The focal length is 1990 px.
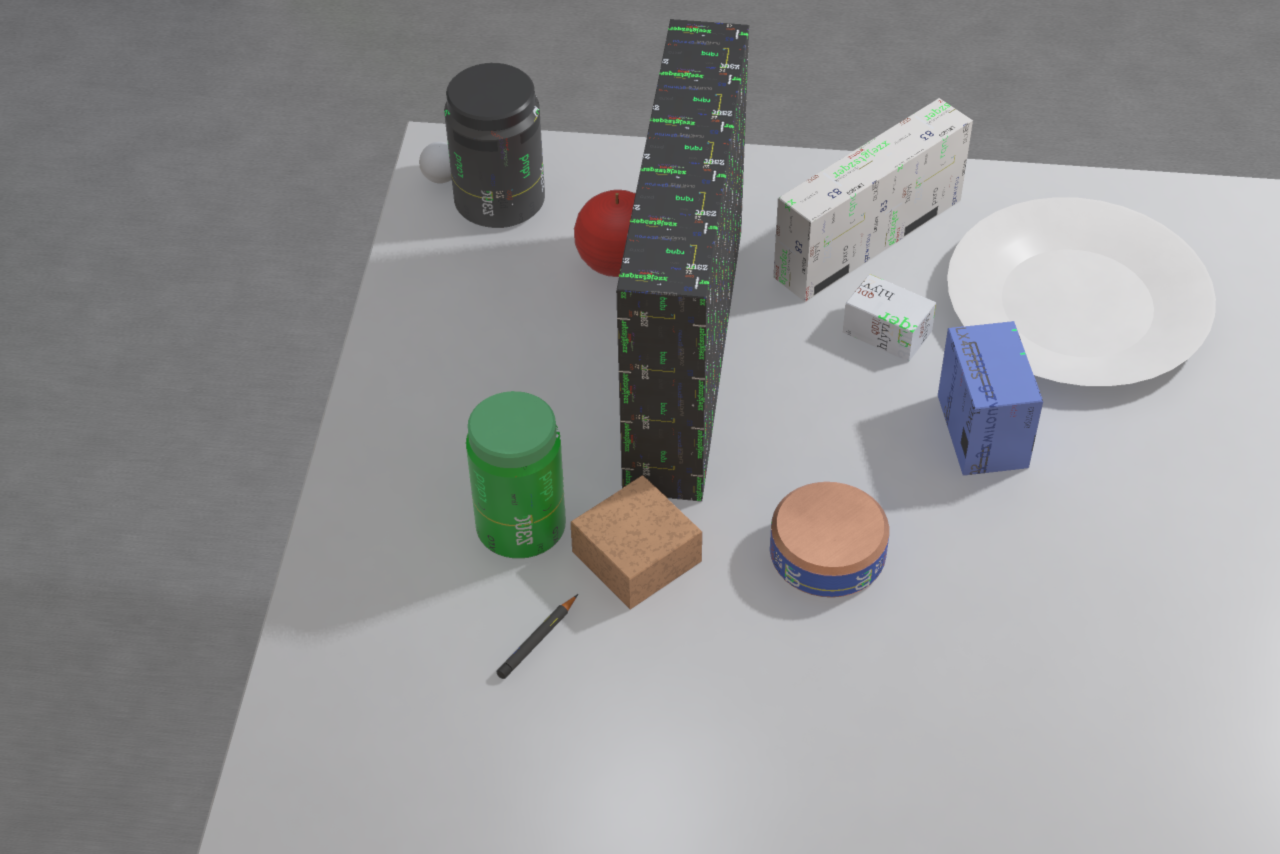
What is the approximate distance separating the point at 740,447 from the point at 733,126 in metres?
0.25

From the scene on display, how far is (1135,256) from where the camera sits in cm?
163.7

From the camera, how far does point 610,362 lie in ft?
5.18

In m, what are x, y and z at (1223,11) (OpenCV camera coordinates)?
(0.850, -0.605, 2.894)

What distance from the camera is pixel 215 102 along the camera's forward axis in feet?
9.14

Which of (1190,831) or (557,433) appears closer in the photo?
(1190,831)

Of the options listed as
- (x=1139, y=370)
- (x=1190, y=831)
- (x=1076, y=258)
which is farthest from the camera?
(x=1076, y=258)

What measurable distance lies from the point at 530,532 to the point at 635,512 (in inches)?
3.03

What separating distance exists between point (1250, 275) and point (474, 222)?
644 mm

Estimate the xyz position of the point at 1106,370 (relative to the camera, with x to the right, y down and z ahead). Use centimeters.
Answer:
(36.4, -4.4, 154.9)

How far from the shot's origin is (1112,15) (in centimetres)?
289.1

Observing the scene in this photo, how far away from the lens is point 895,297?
5.159ft

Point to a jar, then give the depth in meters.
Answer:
[516,474], 1.374 meters

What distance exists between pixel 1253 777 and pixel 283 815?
2.120 feet

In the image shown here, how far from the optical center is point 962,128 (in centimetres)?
162.4

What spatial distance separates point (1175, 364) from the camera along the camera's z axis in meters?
1.54

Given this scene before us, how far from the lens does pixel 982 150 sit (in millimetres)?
2703

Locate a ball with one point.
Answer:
(436, 162)

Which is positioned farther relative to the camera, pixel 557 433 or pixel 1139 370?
pixel 1139 370
